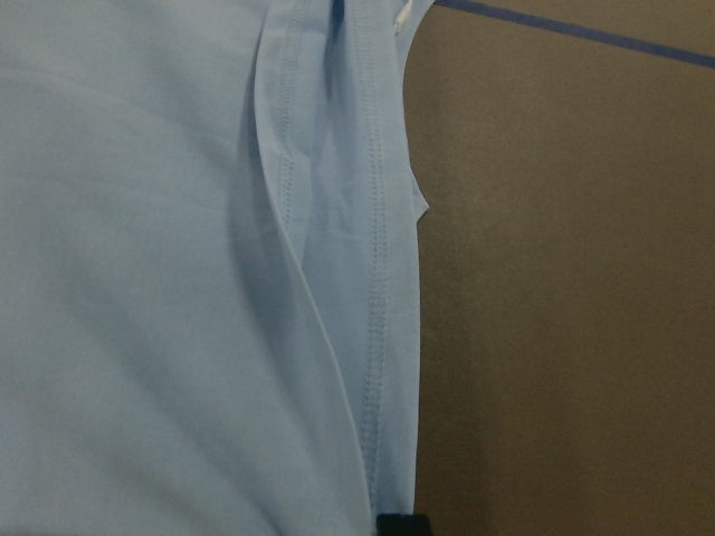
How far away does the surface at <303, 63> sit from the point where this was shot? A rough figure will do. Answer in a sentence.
The scene depth at the surface at <303, 63> is 27 cm.
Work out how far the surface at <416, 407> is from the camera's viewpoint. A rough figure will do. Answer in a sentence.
From the lens, the surface at <416, 407> is about 18 cm away.
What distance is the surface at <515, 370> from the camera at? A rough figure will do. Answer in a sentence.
From where the picture was taken, the surface at <515, 370> is about 22 cm away.
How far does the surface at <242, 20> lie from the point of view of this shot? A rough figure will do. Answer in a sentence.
In this image, the depth of the surface at <242, 20> is roughly 29 cm.
